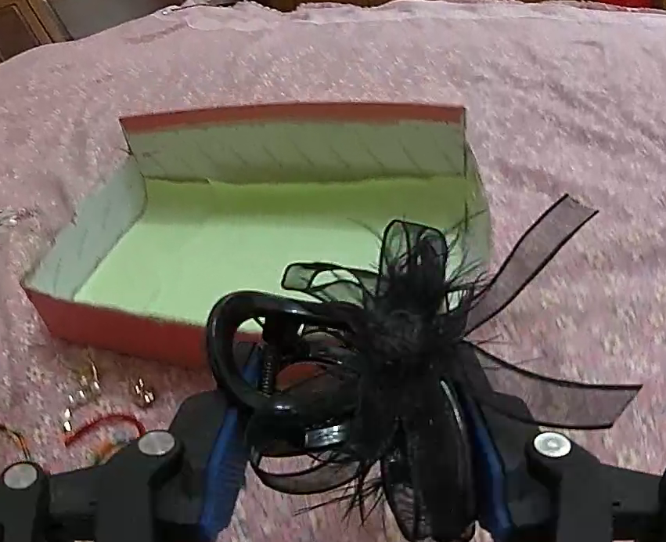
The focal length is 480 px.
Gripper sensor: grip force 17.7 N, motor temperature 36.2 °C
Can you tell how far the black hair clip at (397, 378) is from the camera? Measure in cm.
9.2 centimeters
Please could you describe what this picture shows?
A gripper holds a black hair clip decorated with ribbon and feathery strands in front of an open, empty box on a pink patterned cloth, with a few small trinkets nearby.
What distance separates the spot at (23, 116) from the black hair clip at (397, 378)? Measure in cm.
79.5 centimeters
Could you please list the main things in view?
Open box, black hair clip, gripper jaws, small trinkets, pink patterned cloth
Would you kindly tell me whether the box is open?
Yes, the box is open.
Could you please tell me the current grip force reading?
17.7 N
